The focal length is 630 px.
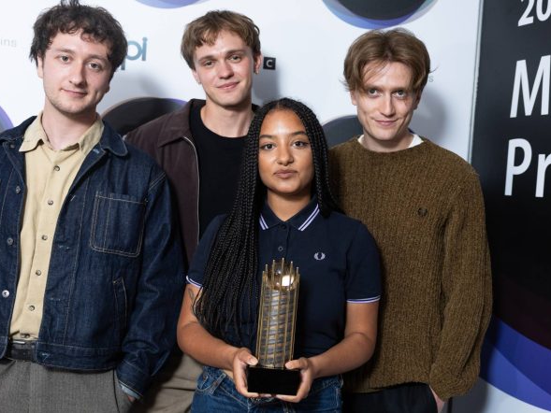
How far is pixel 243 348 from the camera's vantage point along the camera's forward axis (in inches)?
59.6

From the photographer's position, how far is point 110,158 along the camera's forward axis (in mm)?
1961

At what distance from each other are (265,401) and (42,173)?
0.96 metres

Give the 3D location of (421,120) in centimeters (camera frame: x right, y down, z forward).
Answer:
(68, -40, 293)

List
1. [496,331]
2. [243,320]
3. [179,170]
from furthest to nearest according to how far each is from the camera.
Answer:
[496,331] → [179,170] → [243,320]

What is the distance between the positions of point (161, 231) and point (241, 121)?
0.56 meters

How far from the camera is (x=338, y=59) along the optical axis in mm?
2807

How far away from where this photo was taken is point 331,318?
1.68 m

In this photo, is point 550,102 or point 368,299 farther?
point 550,102

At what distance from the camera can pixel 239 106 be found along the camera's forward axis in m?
2.28

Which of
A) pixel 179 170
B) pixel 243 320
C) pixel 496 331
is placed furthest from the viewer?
pixel 496 331

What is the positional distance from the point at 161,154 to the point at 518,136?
144cm

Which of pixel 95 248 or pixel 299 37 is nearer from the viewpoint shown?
pixel 95 248

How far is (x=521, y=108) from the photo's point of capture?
8.48ft

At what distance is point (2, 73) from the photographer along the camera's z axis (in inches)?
98.2

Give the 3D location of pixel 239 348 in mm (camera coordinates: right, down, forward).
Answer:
(-90, 360, 1603)

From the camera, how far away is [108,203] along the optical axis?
6.23 feet

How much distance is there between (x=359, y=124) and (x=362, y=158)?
0.83 metres

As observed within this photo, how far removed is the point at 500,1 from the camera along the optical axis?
277 cm

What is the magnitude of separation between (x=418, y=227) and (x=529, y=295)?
0.79 m

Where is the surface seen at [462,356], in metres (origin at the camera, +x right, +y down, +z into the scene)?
(0.57, 0.46, 1.93)

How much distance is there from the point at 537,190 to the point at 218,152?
4.07 ft

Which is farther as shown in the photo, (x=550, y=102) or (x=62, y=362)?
(x=550, y=102)
